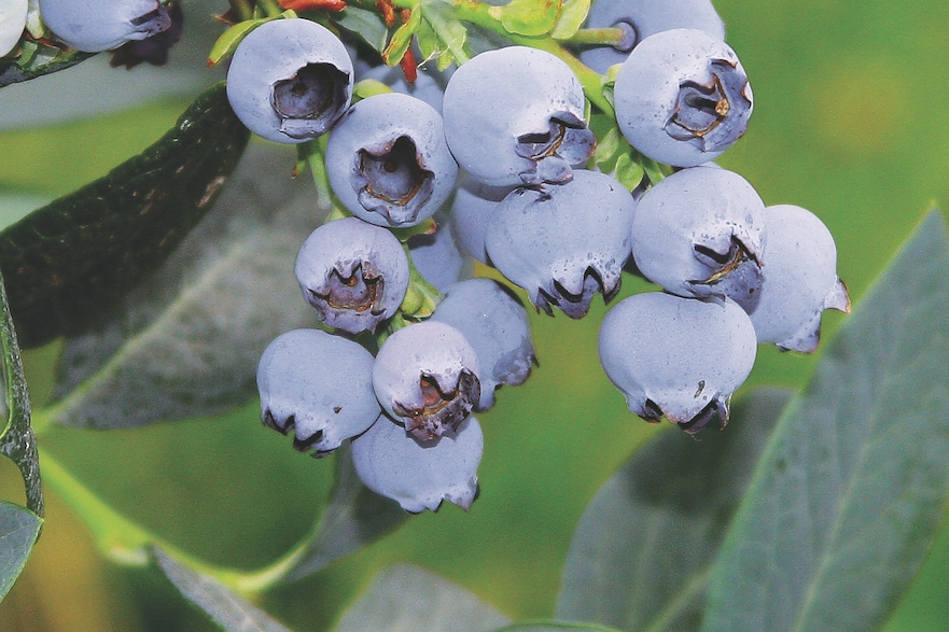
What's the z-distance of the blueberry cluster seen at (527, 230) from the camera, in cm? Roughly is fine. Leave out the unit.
18
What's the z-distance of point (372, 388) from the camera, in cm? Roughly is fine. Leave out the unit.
19
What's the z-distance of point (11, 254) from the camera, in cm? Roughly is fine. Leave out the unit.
21
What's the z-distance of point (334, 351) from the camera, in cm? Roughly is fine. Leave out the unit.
19
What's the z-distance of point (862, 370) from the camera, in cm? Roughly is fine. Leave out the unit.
26
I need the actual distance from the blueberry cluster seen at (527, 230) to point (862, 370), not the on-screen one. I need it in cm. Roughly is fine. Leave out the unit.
9
